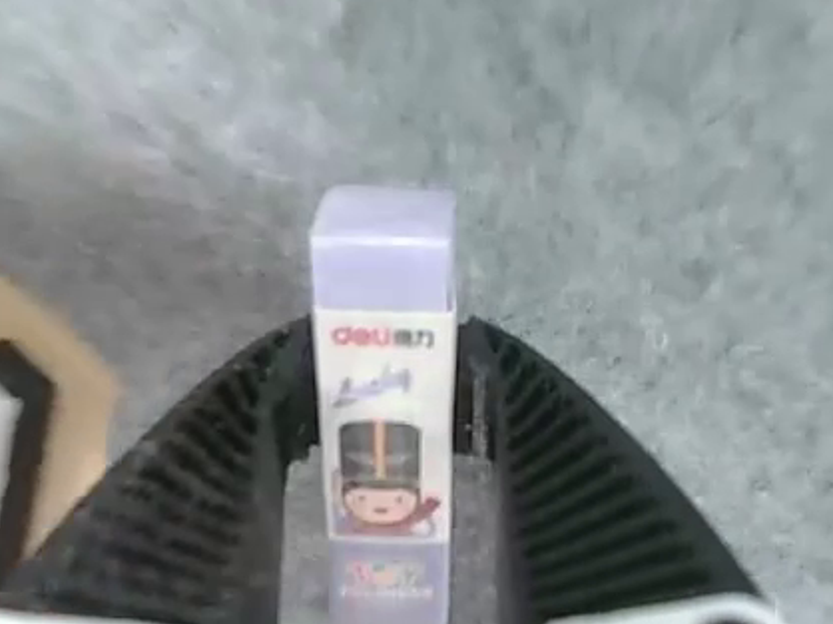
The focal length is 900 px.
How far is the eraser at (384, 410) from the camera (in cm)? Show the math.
Real span: about 1.8 cm
Edges: (319, 410), (451, 410)
Span in the image = 451 - 319 = 132 px
Depth = focal length * real span / span in the image = 900 * 1.8 / 132 = 12.3 cm
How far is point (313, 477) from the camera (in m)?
0.17
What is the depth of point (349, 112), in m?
0.16
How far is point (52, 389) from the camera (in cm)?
17.1
